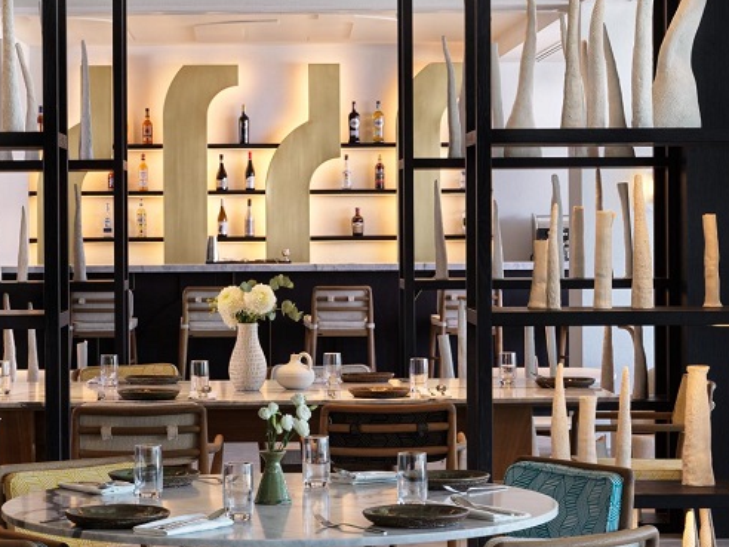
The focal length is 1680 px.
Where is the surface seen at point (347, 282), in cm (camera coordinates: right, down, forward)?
(-13, 6, 1236)

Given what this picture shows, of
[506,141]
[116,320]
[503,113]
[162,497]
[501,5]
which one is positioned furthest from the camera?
[501,5]

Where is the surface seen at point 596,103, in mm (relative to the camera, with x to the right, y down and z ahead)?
(793, -585, 5807)

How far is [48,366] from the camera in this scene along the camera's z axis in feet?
18.5

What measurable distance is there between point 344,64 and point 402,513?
11355 millimetres

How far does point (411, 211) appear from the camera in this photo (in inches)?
359

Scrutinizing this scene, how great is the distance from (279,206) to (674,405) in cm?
687

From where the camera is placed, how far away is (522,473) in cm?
484

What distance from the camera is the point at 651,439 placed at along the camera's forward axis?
12.4 metres

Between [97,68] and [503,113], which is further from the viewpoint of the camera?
[97,68]

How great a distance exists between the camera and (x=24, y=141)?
18.7 ft

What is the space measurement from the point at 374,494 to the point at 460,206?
421 inches

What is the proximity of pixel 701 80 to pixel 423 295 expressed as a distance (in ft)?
14.1

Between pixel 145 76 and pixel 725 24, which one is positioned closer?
pixel 725 24

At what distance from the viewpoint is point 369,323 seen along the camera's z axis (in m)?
11.5

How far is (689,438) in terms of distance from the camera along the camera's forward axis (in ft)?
19.5

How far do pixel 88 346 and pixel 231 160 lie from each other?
346cm

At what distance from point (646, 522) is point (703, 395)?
132 inches

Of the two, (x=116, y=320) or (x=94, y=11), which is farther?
(x=94, y=11)

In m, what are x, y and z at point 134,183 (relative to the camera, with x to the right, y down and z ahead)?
(-2.00, -0.79, 14.49)

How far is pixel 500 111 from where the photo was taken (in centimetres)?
1006

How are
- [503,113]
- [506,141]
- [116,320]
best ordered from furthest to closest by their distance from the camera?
[503,113], [116,320], [506,141]

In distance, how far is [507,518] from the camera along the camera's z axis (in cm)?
393
